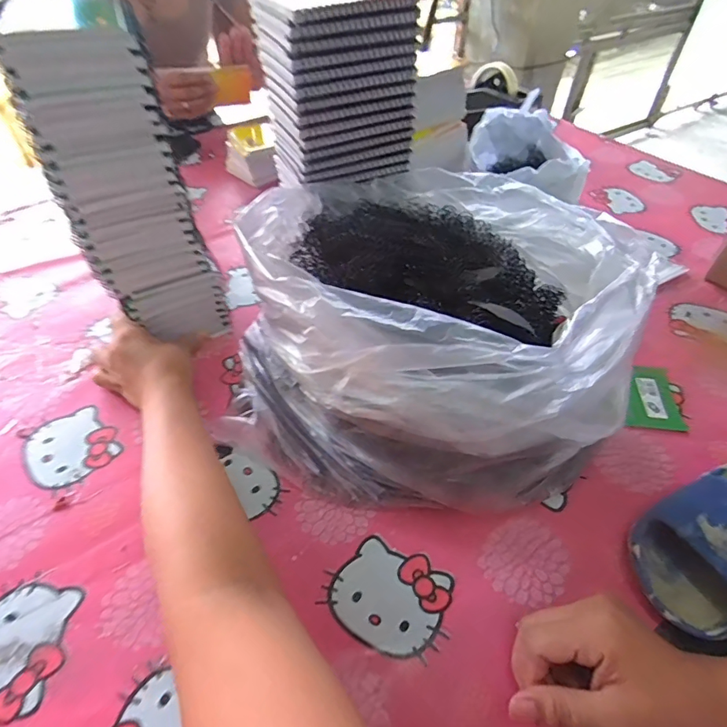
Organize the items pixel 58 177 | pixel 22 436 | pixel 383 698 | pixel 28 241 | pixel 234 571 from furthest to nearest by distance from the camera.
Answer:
pixel 28 241 > pixel 22 436 > pixel 58 177 > pixel 383 698 > pixel 234 571

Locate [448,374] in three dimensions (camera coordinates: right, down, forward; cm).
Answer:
(5.4, 0.7, 29.2)

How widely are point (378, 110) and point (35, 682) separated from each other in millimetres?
532

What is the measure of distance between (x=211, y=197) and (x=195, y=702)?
0.708 m

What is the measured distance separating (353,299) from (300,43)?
0.242m

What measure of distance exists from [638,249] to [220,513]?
1.336 feet

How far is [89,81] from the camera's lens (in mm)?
322

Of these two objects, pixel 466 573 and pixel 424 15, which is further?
pixel 424 15

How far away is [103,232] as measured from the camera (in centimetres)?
38.7

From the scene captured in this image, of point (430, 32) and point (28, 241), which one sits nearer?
point (28, 241)

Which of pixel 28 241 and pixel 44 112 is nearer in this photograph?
pixel 44 112

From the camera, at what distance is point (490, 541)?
364 millimetres

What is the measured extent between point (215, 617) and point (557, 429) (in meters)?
0.238

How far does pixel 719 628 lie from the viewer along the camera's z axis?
12.16 inches

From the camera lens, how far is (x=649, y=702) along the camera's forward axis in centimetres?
24.6

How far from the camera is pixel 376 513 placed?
378 millimetres

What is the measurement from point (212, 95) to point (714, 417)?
2.929ft

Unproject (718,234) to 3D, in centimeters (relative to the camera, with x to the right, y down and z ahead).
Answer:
(51.9, -19.0, 67.3)

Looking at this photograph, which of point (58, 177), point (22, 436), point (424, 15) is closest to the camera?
point (58, 177)

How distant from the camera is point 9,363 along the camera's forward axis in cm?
48.2

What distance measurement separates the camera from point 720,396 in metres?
0.467

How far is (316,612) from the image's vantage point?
32.9 centimetres

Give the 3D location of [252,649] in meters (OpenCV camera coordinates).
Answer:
(-0.052, 0.133, 0.214)
